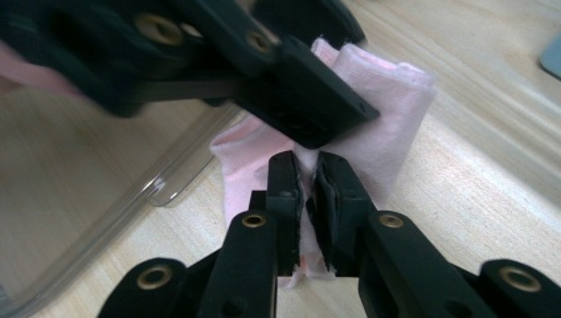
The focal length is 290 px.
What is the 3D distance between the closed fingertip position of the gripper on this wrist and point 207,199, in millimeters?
49

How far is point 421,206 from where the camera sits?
118 millimetres

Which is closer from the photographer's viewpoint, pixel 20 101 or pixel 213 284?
pixel 213 284

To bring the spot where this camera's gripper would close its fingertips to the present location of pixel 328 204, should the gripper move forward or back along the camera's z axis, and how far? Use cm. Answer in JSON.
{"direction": "back", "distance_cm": 3.7}

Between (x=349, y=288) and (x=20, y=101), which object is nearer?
(x=349, y=288)

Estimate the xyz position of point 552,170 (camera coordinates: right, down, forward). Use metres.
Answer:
(0.108, 0.005, 0.114)

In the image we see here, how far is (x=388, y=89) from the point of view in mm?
79

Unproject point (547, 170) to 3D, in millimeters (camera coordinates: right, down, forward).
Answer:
(106, 5, 114)

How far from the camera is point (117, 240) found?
0.135 m

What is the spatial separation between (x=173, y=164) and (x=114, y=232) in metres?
0.042

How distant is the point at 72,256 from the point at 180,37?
0.440ft

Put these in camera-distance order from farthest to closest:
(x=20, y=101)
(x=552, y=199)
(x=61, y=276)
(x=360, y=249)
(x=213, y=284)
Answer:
(x=20, y=101), (x=61, y=276), (x=552, y=199), (x=360, y=249), (x=213, y=284)

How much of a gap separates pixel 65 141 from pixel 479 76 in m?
0.208

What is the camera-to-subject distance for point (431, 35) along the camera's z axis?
0.446 ft

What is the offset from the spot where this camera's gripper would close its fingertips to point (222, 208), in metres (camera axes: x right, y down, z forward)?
(-0.035, 0.016, 0.019)

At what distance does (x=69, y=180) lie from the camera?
0.147m

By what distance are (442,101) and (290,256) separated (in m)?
0.101

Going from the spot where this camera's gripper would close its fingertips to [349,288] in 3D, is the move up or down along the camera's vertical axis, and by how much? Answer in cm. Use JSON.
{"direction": "down", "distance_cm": 4.5}

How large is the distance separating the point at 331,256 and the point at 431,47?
0.115 m

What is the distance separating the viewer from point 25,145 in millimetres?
157

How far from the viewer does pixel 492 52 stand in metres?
0.129

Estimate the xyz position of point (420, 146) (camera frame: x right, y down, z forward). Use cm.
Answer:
(6.1, -0.5, 12.4)

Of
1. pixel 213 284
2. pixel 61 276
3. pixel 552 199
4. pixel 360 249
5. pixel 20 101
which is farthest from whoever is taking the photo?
pixel 20 101

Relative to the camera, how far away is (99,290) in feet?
0.428

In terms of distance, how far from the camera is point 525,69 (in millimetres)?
125

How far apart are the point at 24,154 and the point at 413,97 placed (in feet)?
0.633

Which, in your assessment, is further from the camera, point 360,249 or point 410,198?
point 410,198
